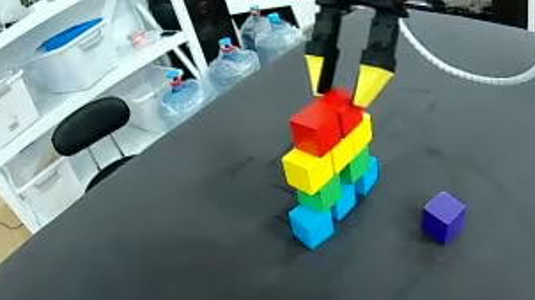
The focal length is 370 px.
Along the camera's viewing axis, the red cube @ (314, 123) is 11.6 in out.
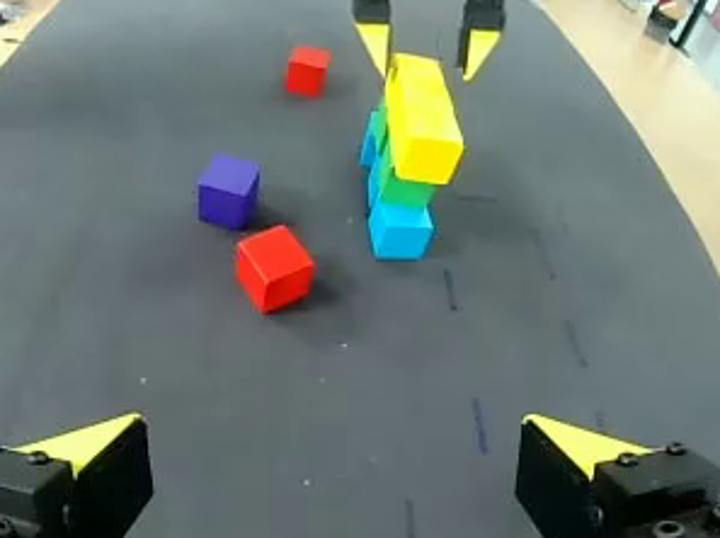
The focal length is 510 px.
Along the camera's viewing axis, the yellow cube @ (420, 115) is 10.8 in out.
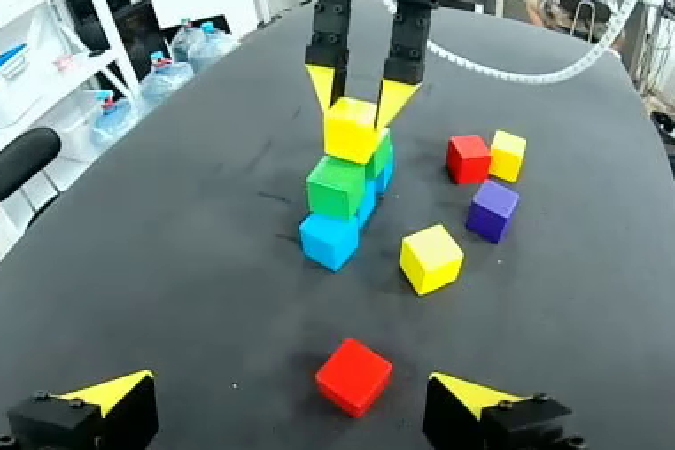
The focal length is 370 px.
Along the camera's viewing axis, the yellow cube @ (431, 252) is 8.9 in out.
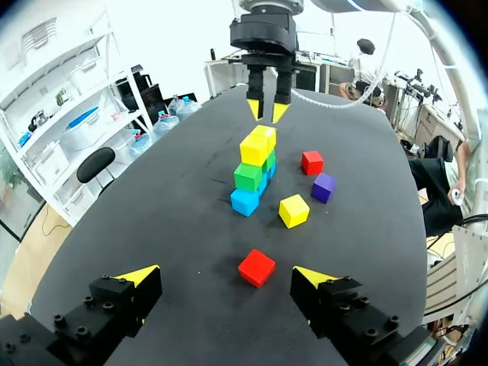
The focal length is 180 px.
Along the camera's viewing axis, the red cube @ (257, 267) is 7.4 in out.
